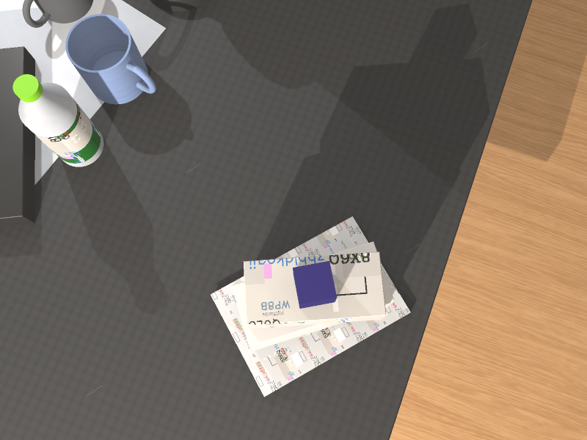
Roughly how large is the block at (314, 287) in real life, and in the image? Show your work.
True span ≈ 4.4 cm
Endpoints: (310, 264), (318, 304)
Apparent span = sqrt((318 - 310)^2 + (304 - 264)^2) = 41 px
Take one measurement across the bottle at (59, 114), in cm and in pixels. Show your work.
True span ≈ 6.5 cm
Endpoints: (38, 137), (74, 100)
Apparent span = sqrt((74 - 38)^2 + (137 - 100)^2) = 52 px
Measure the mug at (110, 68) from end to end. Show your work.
True span ≈ 12.7 cm
Endpoints: (86, 18), (127, 102)
Apparent span = sqrt((127 - 86)^2 + (102 - 18)^2) = 93 px
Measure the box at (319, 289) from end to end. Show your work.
True span ≈ 15.5 cm
Endpoints: (245, 295), (382, 285)
Apparent span = sqrt((382 - 245)^2 + (295 - 285)^2) = 137 px
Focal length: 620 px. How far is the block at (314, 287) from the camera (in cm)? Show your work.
Distance = focal length * true span / apparent span = 620 * 4.4 / 41 = 66.5 cm
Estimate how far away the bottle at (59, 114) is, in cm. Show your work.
Distance = focal length * true span / apparent span = 620 * 6.5 / 52 = 77.5 cm
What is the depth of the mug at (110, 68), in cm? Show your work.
Distance = focal length * true span / apparent span = 620 * 12.7 / 93 = 84.7 cm
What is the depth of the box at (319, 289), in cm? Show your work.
Distance = focal length * true span / apparent span = 620 * 15.5 / 137 = 70.1 cm
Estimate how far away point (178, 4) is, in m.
0.937
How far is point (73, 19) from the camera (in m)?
0.951
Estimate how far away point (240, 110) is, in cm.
91.6
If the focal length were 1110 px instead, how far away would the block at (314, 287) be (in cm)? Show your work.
Distance = focal length * true span / apparent span = 1110 * 4.4 / 41 = 119.1 cm
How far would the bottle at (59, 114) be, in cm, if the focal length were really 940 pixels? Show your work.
Distance = focal length * true span / apparent span = 940 * 6.5 / 52 = 117.5 cm
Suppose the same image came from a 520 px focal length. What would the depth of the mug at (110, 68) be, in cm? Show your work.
Distance = focal length * true span / apparent span = 520 * 12.7 / 93 = 71.0 cm
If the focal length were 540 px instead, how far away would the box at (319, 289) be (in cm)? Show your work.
Distance = focal length * true span / apparent span = 540 * 15.5 / 137 = 61.1 cm
